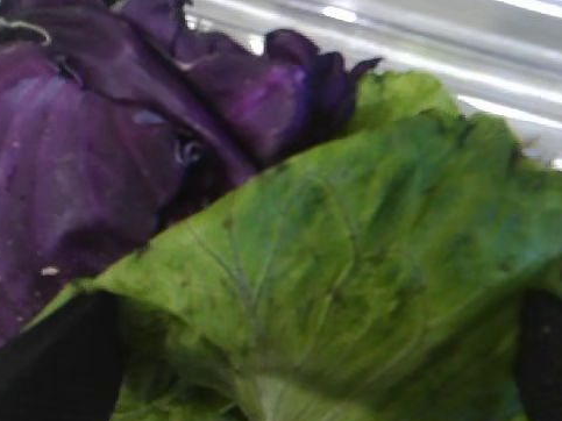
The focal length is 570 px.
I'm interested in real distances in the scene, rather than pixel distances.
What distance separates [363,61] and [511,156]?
3.9 cm

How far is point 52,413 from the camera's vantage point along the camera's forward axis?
0.10m

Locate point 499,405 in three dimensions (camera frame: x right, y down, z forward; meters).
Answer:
(0.048, 0.042, 0.124)

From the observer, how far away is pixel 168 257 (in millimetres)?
114

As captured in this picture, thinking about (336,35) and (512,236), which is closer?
(512,236)

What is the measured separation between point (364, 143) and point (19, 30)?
0.08 meters

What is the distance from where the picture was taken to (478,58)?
0.446 feet

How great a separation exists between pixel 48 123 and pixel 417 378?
0.09m

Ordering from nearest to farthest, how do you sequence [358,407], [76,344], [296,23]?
[76,344] < [358,407] < [296,23]

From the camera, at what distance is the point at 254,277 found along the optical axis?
4.45 inches

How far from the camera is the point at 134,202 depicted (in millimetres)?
118

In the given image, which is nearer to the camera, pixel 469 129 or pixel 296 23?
pixel 469 129

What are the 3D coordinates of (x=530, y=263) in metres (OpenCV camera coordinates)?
(0.048, 0.010, 0.108)

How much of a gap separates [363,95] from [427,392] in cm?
6.6

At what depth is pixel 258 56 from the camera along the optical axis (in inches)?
4.68

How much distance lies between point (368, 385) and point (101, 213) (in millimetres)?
66

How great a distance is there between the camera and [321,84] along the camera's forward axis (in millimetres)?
121

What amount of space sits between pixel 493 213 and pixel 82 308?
0.08 m

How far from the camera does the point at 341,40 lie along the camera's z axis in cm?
14.2

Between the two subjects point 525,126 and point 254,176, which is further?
point 525,126

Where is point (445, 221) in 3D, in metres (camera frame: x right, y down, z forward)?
(0.032, 0.002, 0.111)

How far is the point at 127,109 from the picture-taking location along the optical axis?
118 mm

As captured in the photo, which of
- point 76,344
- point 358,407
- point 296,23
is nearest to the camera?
point 76,344
